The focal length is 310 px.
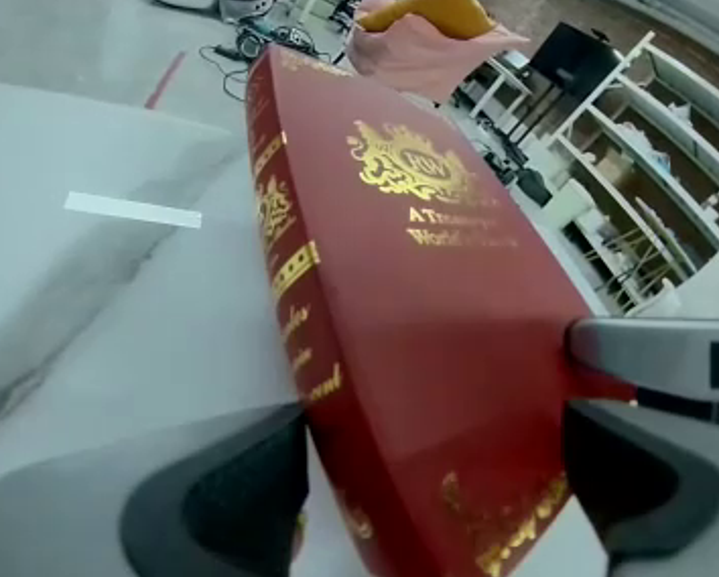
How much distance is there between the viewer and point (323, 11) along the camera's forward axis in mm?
2846

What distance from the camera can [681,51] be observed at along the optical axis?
1.51 m

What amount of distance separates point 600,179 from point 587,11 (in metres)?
2.82

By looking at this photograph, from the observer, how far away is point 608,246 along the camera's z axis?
210.9 centimetres

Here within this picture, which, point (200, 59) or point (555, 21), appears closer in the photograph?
point (200, 59)

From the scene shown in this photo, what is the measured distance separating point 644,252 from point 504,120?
2555mm

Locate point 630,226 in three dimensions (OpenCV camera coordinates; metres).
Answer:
(2.435, -0.532, 2.052)

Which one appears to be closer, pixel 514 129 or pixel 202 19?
pixel 202 19

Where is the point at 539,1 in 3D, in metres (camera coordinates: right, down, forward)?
(2.433, -4.329, 2.879)

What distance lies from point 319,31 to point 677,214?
374.3 centimetres

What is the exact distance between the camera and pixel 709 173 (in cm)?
150.0

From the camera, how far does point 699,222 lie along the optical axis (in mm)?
1544

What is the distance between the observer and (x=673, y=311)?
54.6cm

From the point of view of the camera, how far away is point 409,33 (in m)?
1.01

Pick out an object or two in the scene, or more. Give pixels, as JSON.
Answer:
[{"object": "book", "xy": [409, 326]}]

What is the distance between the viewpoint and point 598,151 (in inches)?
95.49

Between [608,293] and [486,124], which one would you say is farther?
[486,124]

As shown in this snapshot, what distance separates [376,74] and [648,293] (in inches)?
104.08
